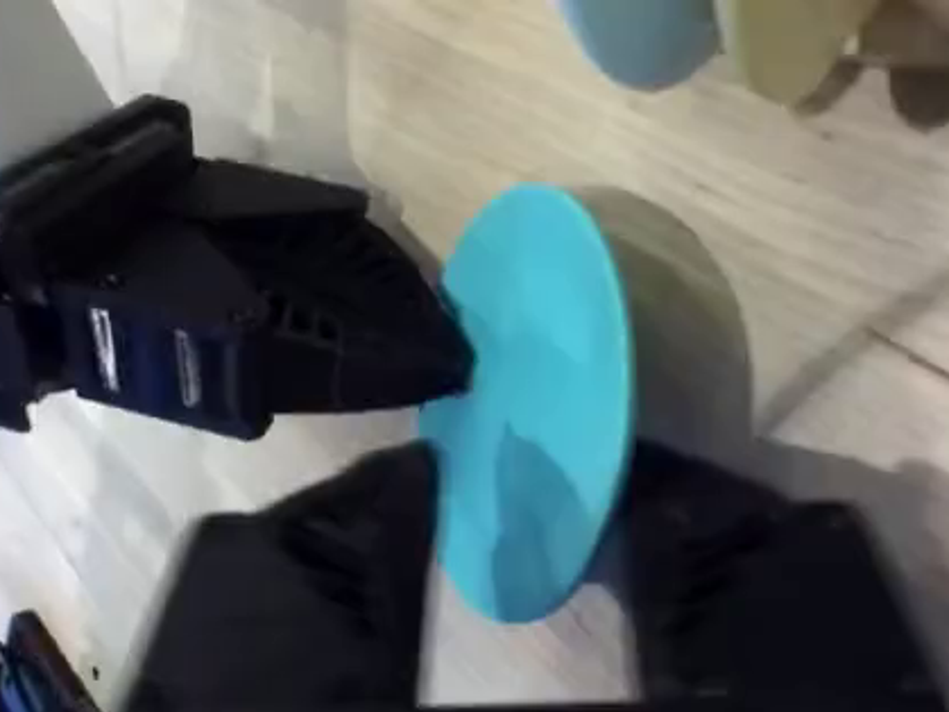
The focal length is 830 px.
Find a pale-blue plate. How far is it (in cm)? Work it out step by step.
Pixel: (533, 434)
Endpoints: (494, 616), (566, 194)
Apparent span = sqrt((566 - 494)^2 + (616 - 194)^2) = 428 px
Physical span ≈ 11.0 cm
Depth = focal length * physical span / apparent span = 830 * 11.0 / 428 = 21.3 cm
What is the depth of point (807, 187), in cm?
19.2
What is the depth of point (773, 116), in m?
0.20
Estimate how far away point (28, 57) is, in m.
0.22
